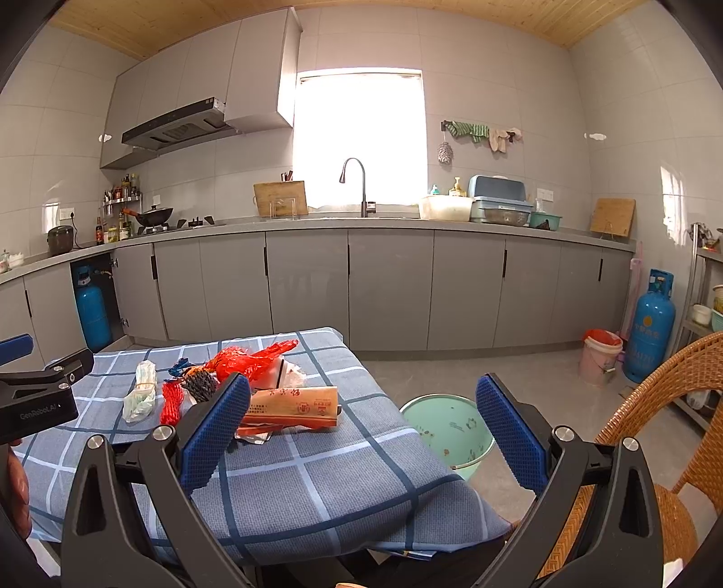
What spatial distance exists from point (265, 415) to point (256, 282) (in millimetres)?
1186

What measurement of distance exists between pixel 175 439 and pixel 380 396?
431mm

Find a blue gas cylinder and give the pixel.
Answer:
(648, 326)

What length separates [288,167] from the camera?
70.01 inches

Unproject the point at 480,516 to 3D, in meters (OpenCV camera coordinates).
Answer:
(0.149, 0.277, 0.247)

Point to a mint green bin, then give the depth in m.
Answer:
[447, 430], 0.620 m

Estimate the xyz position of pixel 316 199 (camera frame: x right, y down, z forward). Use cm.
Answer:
(-31.9, -67.5, 182.9)

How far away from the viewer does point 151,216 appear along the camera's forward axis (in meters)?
1.502

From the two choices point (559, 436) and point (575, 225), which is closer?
point (559, 436)

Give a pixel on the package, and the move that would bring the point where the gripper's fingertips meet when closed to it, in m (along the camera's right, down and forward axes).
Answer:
[298,403], offset (-0.091, 0.112, 0.237)

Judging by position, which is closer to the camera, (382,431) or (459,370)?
(382,431)

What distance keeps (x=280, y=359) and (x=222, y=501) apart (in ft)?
0.770

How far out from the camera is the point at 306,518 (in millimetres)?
228

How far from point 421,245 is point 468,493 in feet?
3.937

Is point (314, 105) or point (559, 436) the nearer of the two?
point (559, 436)

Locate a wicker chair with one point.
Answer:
(675, 520)

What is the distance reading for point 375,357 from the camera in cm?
153.7

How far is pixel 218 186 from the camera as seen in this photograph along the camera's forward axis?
1.812 metres

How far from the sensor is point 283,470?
0.295 m

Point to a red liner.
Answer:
(603, 337)

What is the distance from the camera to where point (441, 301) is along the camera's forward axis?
1.429 metres

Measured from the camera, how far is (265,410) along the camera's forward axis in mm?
350
